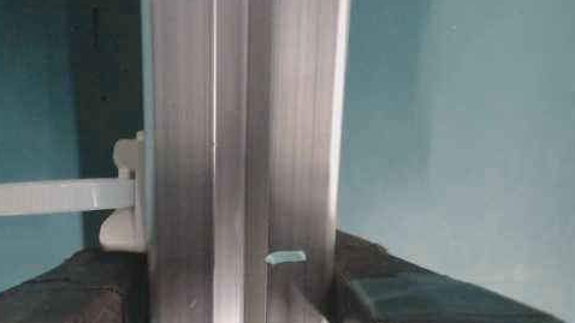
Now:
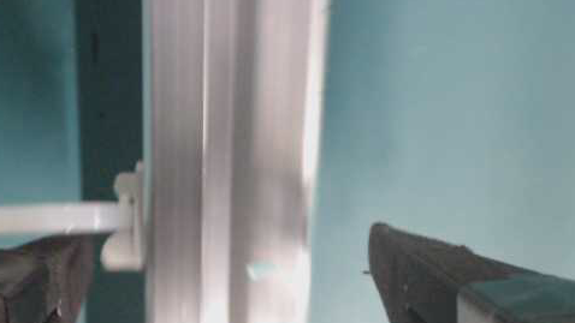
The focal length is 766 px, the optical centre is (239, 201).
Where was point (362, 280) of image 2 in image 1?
hidden
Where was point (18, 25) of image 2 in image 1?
out of view
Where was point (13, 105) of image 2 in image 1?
[4, 86]
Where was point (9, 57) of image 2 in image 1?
out of view
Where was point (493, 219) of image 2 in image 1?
[548, 216]
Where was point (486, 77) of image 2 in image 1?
[551, 58]
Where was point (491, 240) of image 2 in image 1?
[544, 239]
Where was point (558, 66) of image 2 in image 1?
out of view
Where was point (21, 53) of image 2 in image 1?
[11, 27]
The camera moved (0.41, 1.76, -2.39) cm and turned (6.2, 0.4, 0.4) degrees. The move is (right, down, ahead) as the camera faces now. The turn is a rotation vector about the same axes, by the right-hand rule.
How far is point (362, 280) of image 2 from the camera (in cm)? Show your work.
In image 1: hidden, so can't triangulate
Depth ≈ 20.7 cm
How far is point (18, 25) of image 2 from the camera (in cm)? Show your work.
In image 1: out of view, so can't triangulate
Depth ≈ 18.7 cm
